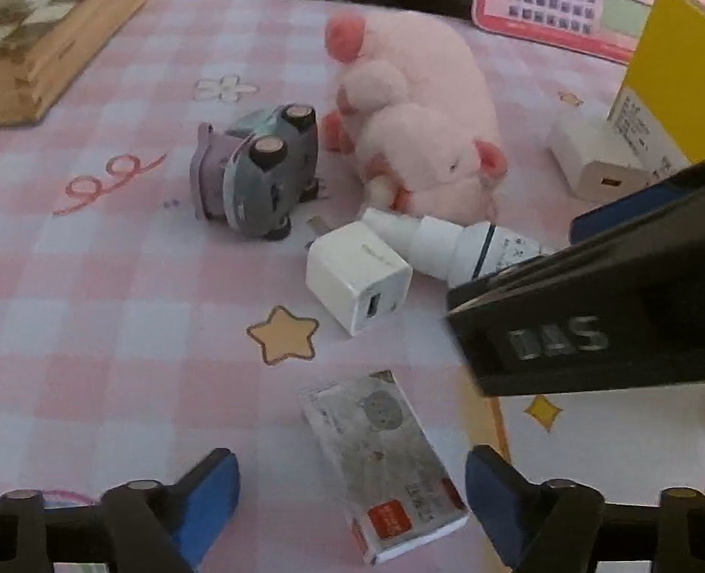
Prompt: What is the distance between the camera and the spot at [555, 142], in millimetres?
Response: 304 mm

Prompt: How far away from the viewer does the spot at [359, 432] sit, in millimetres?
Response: 162 mm

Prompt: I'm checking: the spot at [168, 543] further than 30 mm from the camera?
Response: yes

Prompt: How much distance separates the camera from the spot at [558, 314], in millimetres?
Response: 79 mm

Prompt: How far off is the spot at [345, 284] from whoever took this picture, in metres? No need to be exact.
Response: 0.19 m

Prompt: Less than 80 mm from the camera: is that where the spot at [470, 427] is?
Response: no

